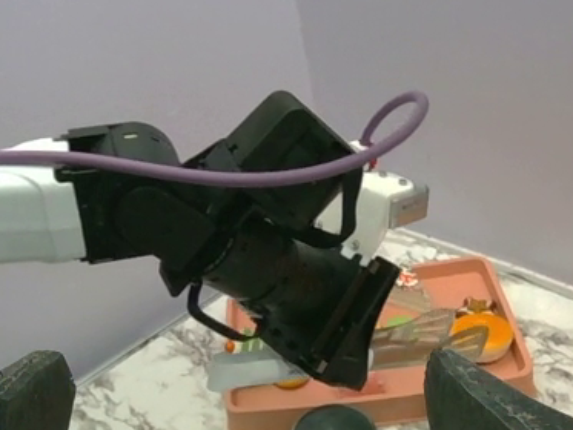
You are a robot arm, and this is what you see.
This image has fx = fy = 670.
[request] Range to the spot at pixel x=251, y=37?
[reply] The spot at pixel x=251, y=37 sits about 949 millimeters away.
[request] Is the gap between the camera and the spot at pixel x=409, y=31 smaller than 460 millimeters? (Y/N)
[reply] N.
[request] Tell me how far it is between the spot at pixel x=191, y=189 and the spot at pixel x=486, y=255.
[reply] Close to 660 millimeters.
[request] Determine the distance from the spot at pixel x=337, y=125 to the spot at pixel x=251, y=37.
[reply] Close to 191 millimeters.
